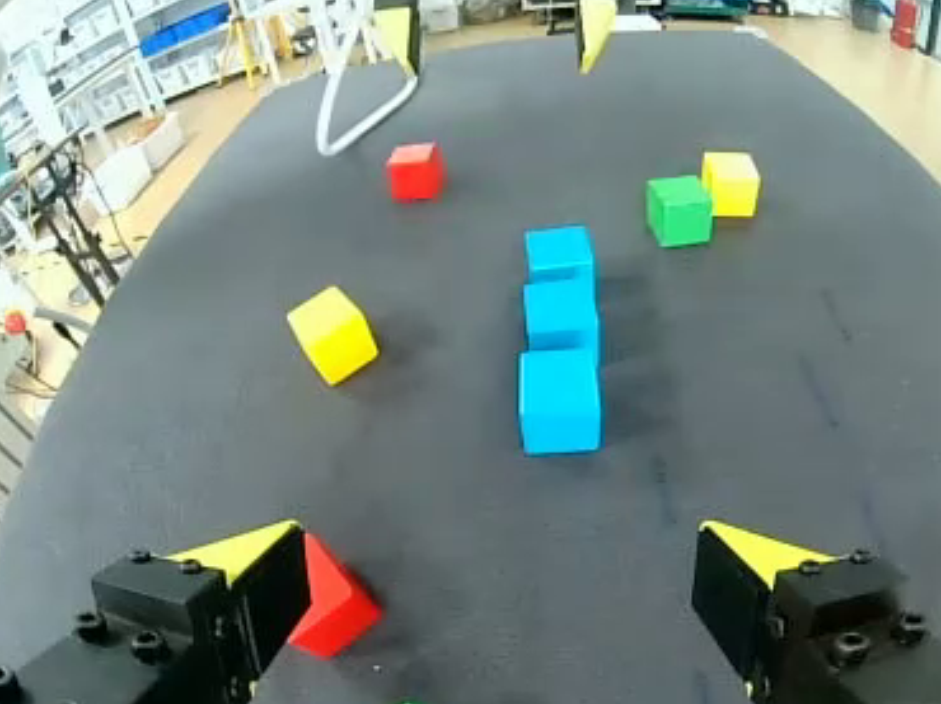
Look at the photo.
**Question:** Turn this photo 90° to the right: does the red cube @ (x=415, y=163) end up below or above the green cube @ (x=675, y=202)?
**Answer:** Above

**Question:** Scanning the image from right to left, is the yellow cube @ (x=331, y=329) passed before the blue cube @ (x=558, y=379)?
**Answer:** No

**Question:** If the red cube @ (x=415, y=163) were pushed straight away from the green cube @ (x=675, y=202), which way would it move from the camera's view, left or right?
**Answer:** Left

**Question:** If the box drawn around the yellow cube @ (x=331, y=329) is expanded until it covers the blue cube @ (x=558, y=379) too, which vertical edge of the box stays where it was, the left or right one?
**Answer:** Left

